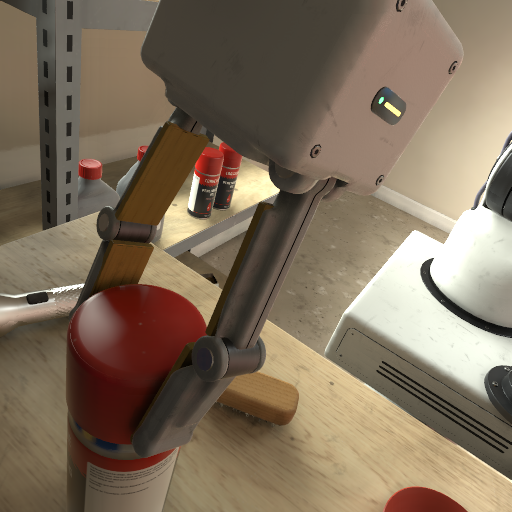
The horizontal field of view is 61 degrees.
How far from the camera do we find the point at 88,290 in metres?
0.218

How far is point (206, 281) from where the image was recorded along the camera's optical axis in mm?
536

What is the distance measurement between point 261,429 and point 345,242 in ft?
7.094

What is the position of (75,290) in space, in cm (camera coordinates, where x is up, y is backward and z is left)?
(-3.4, -42.4, 17.7)

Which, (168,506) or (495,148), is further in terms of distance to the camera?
(495,148)

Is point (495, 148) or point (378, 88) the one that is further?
point (495, 148)

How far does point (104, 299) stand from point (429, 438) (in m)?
0.365

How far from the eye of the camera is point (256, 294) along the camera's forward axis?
0.507ft

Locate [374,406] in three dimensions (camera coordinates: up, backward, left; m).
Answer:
(-0.154, -0.442, -0.121)

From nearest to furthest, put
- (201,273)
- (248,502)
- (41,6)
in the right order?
(248,502) < (41,6) < (201,273)

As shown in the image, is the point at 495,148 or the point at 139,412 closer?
the point at 139,412

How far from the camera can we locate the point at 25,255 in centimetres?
49.2

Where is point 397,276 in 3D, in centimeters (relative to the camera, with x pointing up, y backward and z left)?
(-2.8, -59.6, -19.5)

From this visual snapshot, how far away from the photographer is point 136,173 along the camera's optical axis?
198mm

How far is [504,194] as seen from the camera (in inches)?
20.09

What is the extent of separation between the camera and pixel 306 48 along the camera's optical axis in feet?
0.384

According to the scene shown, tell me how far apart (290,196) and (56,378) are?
32.1cm

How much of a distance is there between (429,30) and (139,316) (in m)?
0.162

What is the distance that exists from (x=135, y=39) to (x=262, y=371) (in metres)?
1.016

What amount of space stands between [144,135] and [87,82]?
276 millimetres

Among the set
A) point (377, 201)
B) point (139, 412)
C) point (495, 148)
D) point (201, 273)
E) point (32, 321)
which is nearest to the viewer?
point (139, 412)

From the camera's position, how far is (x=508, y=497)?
39.6 cm

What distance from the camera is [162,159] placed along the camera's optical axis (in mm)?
196
